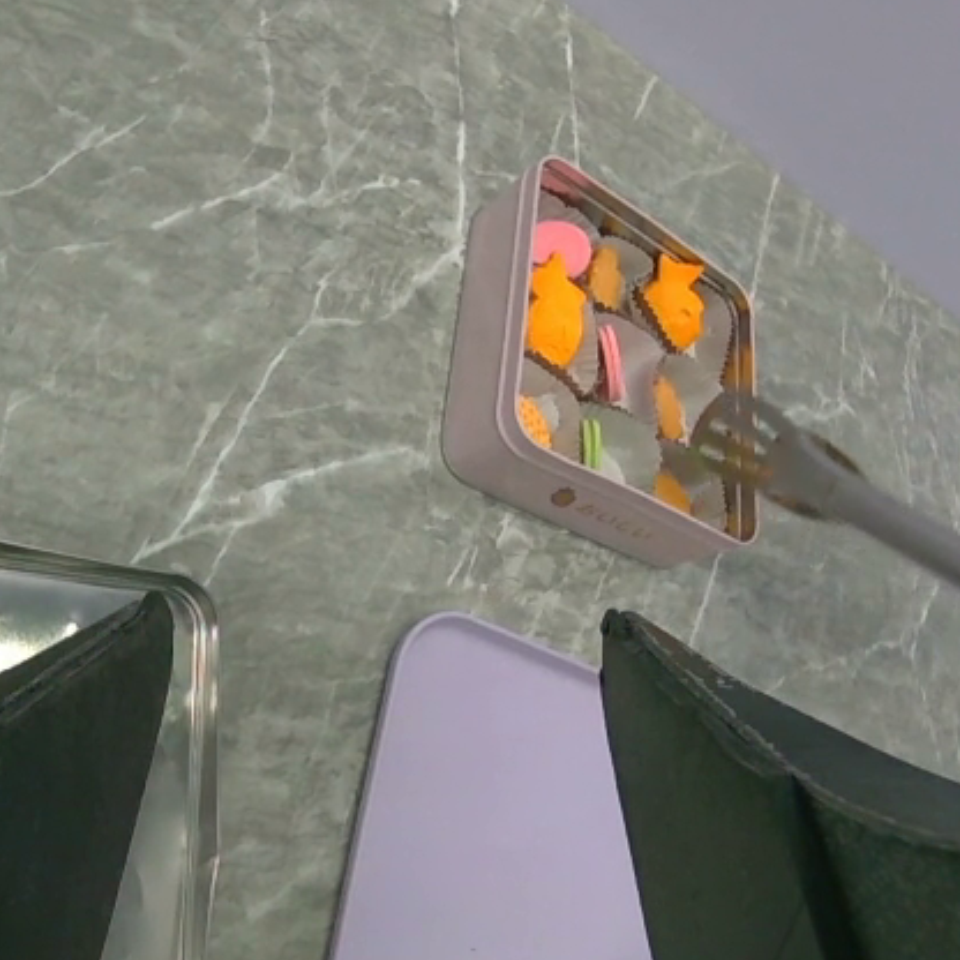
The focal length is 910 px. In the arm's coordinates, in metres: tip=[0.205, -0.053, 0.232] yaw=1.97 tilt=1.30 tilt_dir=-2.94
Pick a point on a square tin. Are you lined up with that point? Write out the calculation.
Square tin: pixel (474, 377)
Going straight down, the gripper lands at: (40, 741)
Gap right in the image ≈ 0.175 m
Gap up in the image ≈ 0.192 m
Image right, in the arm's axes = (cos(yaw), sin(yaw)) = (cos(1.97), sin(1.97)) = (-0.389, 0.921)
Image up, in the arm's axes = (-sin(yaw), cos(yaw)) = (-0.921, -0.389)
Move = gap right × image right + gap up × image up = 0.175 × (-0.389, 0.921) + 0.192 × (-0.921, -0.389) = (-0.245, 0.086) m
Goal = tip + move = (0.205, -0.053) + (-0.245, 0.086) = (-0.040, 0.033) m
Length of the move = √((-0.245)² + 0.086²) = 0.260 m
Lined up (within 0.02 m)? 0.260 ≥ 0.02, so no
